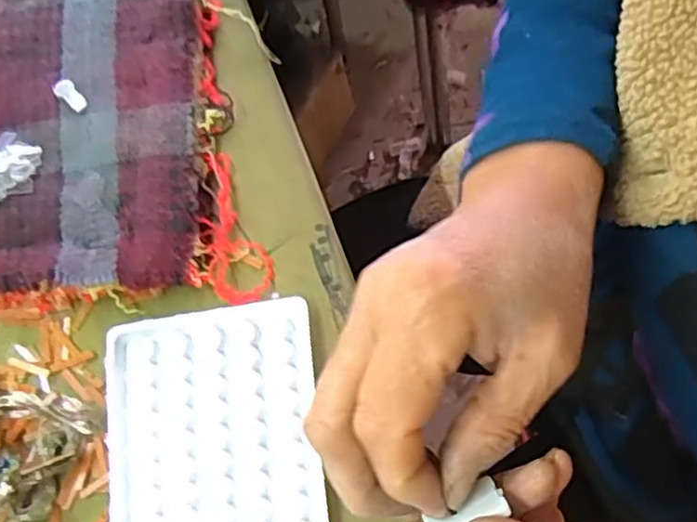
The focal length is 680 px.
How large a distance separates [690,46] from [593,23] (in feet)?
0.189

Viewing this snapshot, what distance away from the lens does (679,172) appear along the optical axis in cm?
24.0

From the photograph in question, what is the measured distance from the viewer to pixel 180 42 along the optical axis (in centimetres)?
37.7

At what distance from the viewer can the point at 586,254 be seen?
8.71 inches

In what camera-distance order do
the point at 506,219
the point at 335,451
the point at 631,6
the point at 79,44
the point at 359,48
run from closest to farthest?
1. the point at 335,451
2. the point at 506,219
3. the point at 631,6
4. the point at 79,44
5. the point at 359,48

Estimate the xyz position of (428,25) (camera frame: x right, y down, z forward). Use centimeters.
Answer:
(11.3, -30.4, 96.0)

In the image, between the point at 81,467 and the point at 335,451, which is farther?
the point at 81,467

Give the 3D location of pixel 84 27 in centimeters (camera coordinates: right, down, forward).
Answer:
(-13.2, -11.4, 39.1)

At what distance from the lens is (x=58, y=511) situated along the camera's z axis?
304 mm

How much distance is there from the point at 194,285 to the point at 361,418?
0.161m

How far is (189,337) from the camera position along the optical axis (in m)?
0.323

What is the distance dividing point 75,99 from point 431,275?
253mm

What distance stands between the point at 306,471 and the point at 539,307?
138mm

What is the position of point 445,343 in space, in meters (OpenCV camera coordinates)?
(0.027, 0.023, 0.184)

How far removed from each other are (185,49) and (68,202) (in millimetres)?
98

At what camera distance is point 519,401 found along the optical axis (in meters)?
0.201

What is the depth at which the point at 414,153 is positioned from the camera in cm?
122.0

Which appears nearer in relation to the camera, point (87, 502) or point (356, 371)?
point (356, 371)

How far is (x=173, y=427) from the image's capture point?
305 millimetres

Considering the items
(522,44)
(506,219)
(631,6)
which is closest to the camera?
(506,219)

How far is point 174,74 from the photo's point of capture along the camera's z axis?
0.369m

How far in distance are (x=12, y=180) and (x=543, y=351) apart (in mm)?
278
